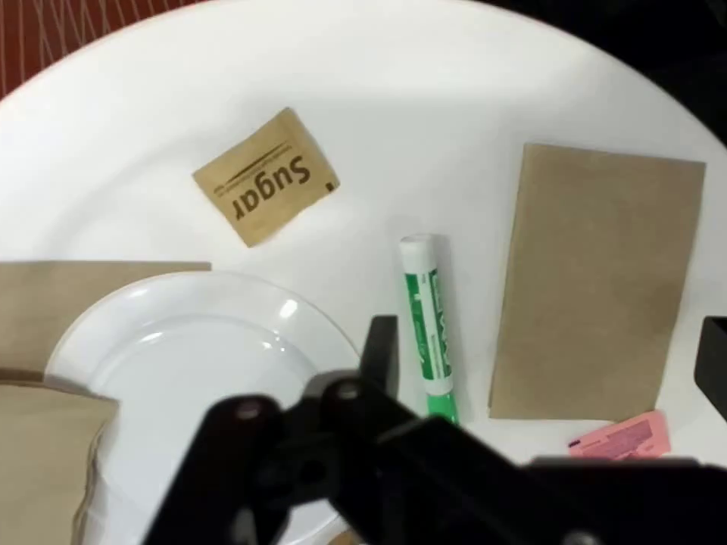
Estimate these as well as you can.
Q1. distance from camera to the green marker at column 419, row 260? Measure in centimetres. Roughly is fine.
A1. It's about 31 cm away.

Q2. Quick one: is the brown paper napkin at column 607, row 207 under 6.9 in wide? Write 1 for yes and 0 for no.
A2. 1

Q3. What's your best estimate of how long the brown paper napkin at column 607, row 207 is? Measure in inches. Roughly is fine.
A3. Somewhere around 6 in.

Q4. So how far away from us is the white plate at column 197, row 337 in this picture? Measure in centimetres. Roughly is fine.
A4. Estimated at 31 cm.

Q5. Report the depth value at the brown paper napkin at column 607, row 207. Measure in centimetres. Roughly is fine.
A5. 31 cm from the camera.

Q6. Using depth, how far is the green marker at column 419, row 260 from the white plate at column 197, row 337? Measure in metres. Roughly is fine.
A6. Best guess: 0.13 m.

